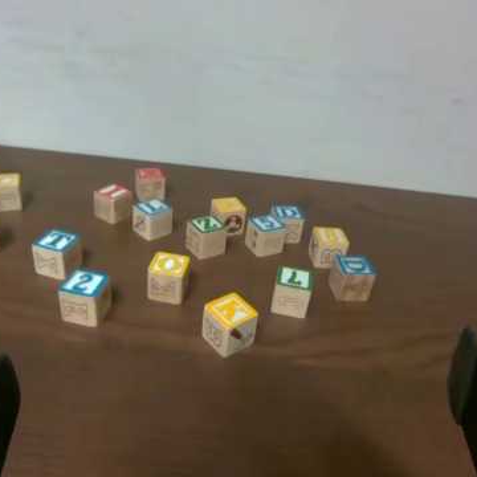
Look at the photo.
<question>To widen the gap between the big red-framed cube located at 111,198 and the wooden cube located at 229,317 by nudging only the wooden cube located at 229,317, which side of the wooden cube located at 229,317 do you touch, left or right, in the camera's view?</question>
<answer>left</answer>
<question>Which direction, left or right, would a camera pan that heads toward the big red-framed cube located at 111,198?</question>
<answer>left</answer>
